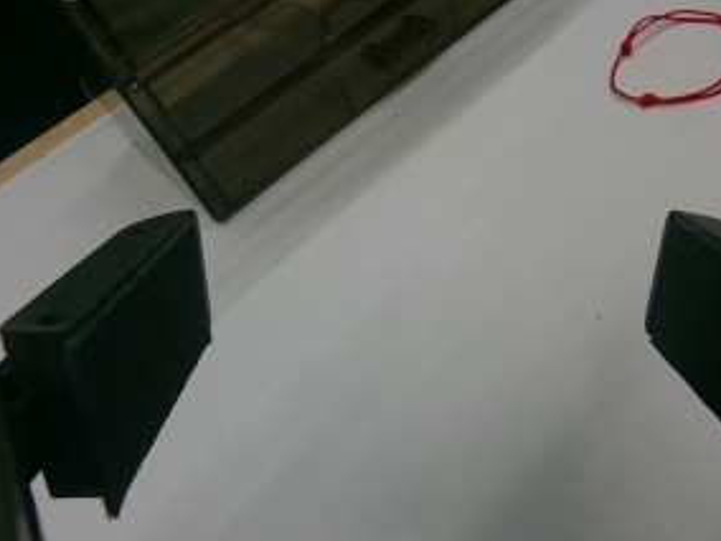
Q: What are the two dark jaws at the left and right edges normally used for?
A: Gripping and holding objects
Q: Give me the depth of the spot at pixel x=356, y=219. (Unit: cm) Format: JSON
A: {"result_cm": 21.6}
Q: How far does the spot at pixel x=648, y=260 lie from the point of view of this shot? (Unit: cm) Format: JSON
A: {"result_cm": 15.6}
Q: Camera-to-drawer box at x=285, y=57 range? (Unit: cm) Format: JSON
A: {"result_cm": 22.8}
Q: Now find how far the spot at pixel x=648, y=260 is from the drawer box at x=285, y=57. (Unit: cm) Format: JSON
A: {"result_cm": 16.0}
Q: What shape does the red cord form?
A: A rounded loop
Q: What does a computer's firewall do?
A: It monitors network traffic and blocks connections that aren't allowed.
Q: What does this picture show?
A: Two dark gripper fingers are held over a white surface, with a dark see-through plastic box and a thin red cord loop nearby.
